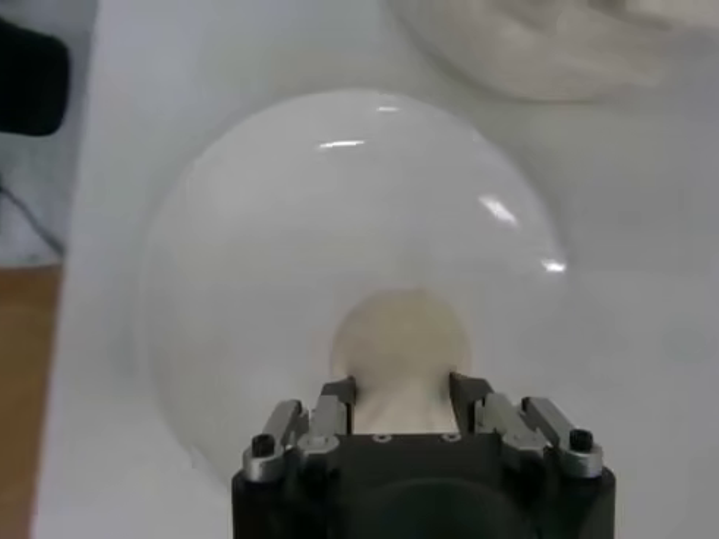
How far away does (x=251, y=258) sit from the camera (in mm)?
351

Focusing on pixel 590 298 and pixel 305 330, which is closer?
pixel 305 330

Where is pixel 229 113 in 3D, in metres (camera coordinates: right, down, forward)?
(-0.095, -0.114, 0.361)

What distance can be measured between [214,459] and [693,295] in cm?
41.8

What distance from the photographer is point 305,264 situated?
0.358m

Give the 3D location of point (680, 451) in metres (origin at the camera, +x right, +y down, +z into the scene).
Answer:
(0.279, 0.158, 0.399)

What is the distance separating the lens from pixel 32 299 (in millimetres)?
1019

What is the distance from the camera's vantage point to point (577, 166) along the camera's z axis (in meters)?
0.402

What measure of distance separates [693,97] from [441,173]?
0.862 feet

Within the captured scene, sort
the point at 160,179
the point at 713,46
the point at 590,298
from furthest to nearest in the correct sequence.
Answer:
the point at 713,46 > the point at 590,298 > the point at 160,179

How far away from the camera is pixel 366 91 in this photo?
37.9 cm

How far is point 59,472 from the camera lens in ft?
1.074

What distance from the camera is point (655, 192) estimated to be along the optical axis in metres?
0.412

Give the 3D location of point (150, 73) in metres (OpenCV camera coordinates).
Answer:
(-0.150, -0.140, 0.355)

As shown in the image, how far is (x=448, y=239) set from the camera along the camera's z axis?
372 mm

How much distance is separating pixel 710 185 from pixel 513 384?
26.5cm

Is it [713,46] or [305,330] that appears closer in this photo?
[305,330]

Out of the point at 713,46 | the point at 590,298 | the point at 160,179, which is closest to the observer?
the point at 160,179

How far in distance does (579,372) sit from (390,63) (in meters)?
0.294

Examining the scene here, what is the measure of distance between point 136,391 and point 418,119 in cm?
27.9

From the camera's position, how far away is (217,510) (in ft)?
1.115

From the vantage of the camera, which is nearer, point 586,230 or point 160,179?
point 160,179

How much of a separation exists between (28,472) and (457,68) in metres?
1.133
